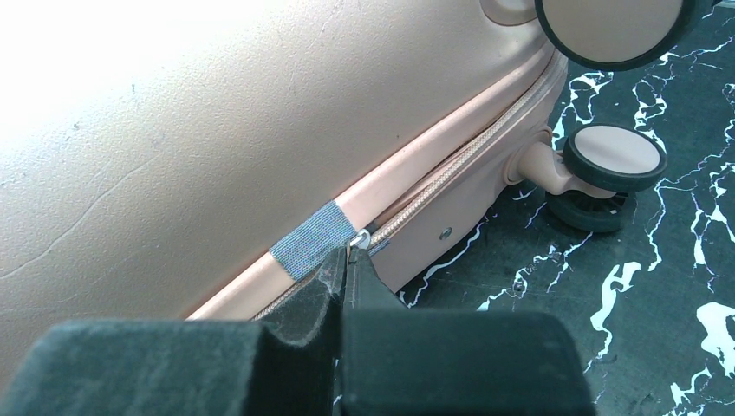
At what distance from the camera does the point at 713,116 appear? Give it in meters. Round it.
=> 0.27 meters
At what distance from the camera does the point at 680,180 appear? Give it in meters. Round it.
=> 0.25 meters
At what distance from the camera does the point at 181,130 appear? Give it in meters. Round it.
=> 0.11 meters
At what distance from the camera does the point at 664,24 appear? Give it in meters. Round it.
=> 0.13 meters
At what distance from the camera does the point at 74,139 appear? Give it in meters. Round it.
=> 0.10 meters
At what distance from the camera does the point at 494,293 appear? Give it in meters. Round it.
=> 0.25 meters
